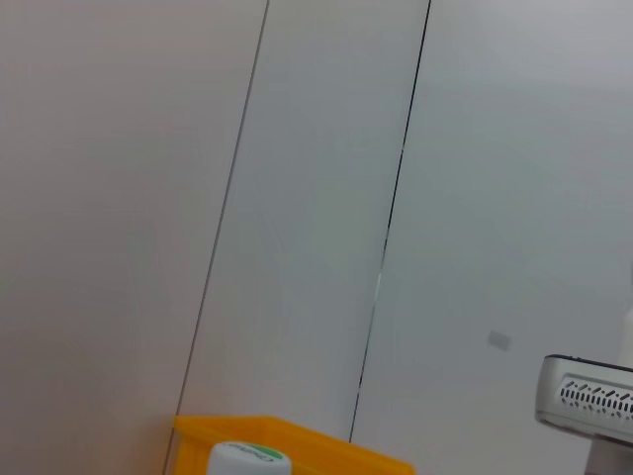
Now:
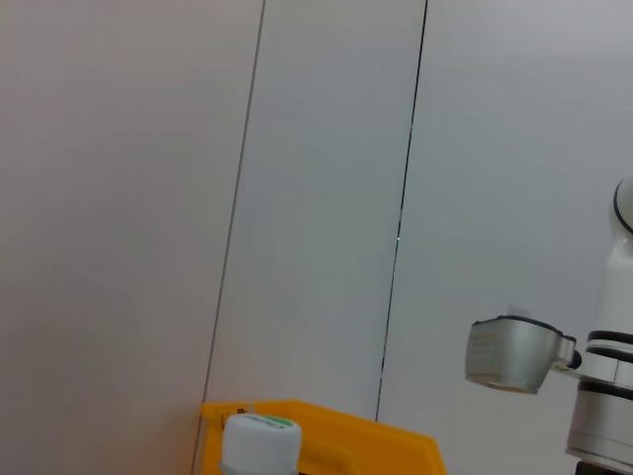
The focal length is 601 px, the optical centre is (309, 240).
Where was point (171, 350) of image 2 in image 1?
[147, 357]
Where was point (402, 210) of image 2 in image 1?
[390, 223]
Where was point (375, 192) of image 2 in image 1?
[365, 203]
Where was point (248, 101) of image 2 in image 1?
[243, 102]
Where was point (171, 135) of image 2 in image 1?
[161, 132]
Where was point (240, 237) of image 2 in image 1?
[226, 242]
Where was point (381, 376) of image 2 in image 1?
[358, 390]
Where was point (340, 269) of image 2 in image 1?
[326, 280]
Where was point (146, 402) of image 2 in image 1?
[118, 410]
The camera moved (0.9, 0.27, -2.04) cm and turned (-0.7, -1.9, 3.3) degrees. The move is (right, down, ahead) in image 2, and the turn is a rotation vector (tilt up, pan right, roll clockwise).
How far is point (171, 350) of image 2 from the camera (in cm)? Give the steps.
Same point in image 1: (147, 357)
Lens distortion: small
Corrected for the turn = (147, 357) rotated by (0.7, 1.9, -3.3) degrees = (175, 357)
Disparity in y = 357 - 350 = 7 px, too small to triangulate
Estimated depth ≈ 57.1 cm
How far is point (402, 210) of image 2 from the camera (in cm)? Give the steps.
Same point in image 1: (390, 223)
Lens distortion: small
Corrected for the turn = (390, 223) rotated by (0.7, 1.9, -3.3) degrees = (409, 210)
Disparity in x = 409 - 402 = 7 px, too small to triangulate
Estimated depth ≈ 98.6 cm
